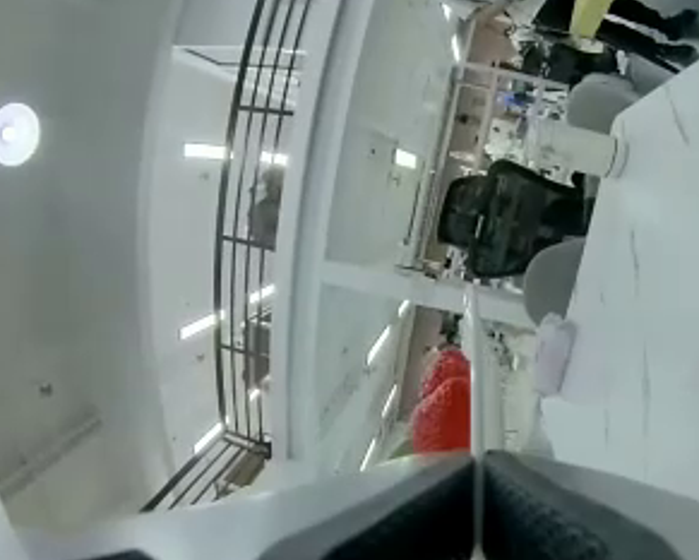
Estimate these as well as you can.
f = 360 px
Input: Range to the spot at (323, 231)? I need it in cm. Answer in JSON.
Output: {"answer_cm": 349}
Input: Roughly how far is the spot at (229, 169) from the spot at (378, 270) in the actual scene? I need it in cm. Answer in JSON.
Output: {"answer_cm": 198}
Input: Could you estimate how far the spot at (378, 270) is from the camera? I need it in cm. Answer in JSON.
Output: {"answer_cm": 340}
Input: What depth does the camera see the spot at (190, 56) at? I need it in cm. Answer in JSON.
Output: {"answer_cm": 462}
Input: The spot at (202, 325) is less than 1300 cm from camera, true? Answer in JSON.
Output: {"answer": true}
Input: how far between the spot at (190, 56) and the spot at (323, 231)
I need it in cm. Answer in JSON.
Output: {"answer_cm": 341}
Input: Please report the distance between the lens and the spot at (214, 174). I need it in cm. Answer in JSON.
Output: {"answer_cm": 626}
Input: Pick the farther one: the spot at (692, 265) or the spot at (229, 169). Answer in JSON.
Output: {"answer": "spot at (229, 169)"}
